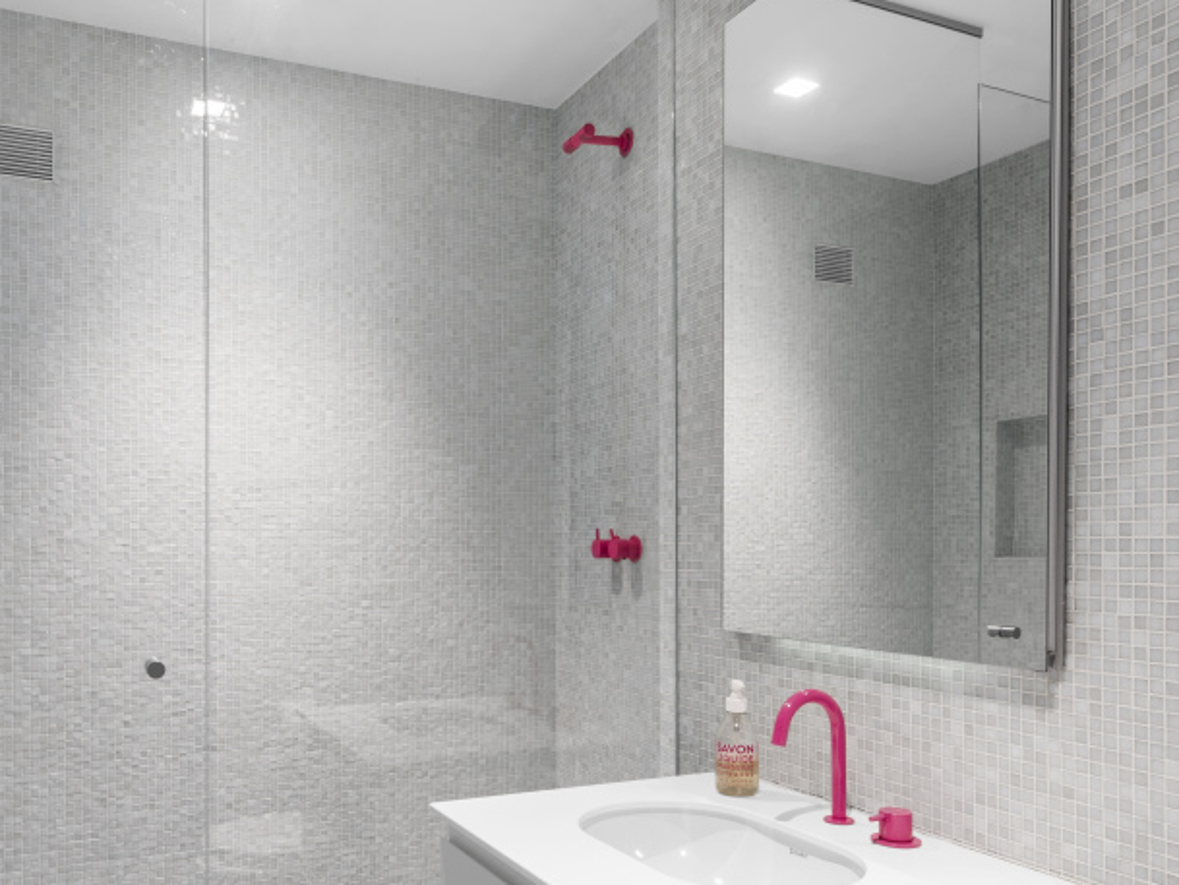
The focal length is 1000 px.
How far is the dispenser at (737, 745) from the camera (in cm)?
157.4
